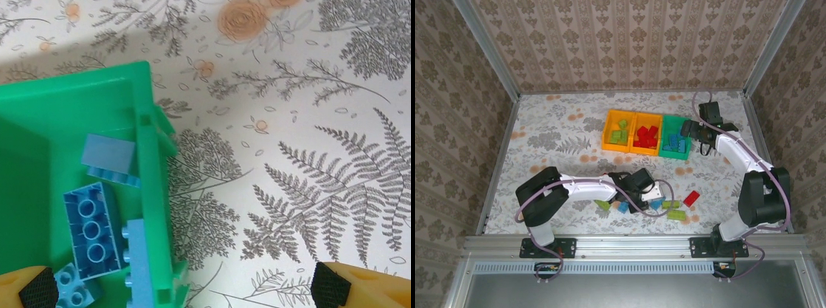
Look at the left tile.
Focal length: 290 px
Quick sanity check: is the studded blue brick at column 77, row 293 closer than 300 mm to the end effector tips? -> Yes.
